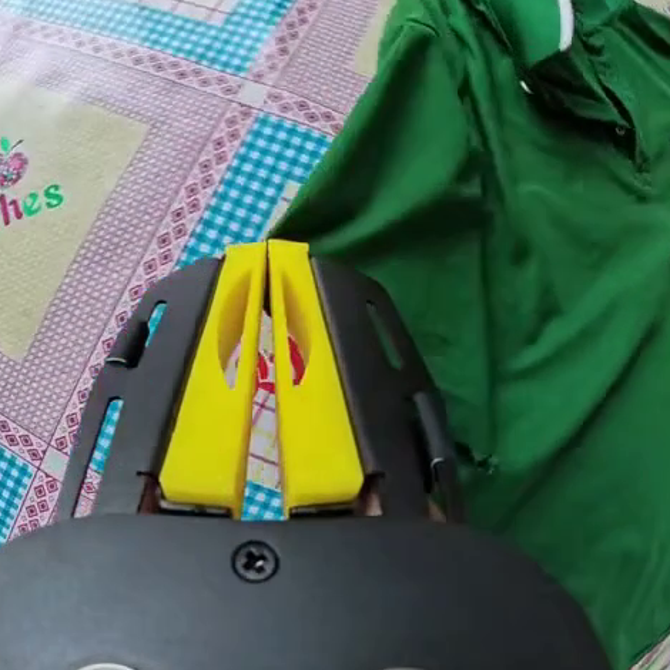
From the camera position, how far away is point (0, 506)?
20.6cm

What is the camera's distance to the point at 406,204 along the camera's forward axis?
23.5cm

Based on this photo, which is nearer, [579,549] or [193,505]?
[193,505]

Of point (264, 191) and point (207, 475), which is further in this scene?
point (264, 191)

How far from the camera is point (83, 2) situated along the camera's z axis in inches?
8.38

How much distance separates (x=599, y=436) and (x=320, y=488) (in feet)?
1.010

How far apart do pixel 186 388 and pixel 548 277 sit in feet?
0.924

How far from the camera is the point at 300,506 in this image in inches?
2.68

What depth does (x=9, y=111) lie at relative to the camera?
0.204 m

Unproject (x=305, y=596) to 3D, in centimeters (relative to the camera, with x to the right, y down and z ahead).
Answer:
(-0.3, 3.6, 5.0)

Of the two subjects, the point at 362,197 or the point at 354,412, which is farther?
the point at 362,197

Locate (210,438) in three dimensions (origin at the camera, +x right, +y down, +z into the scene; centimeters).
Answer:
(-2.3, 2.0, 7.2)

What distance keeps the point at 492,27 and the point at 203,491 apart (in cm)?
37.0

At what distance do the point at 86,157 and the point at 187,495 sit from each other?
0.258 metres

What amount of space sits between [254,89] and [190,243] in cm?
12.2

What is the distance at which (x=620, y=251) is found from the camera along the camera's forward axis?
29.6cm

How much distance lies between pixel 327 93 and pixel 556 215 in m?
0.200

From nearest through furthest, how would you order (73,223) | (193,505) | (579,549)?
(193,505)
(73,223)
(579,549)

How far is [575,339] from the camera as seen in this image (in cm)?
27.9

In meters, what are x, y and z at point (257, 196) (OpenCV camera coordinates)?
(-0.049, -0.089, 0.243)

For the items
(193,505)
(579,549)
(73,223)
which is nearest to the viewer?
(193,505)

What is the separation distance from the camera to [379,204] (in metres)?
0.235

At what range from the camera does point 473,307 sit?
25.8 centimetres
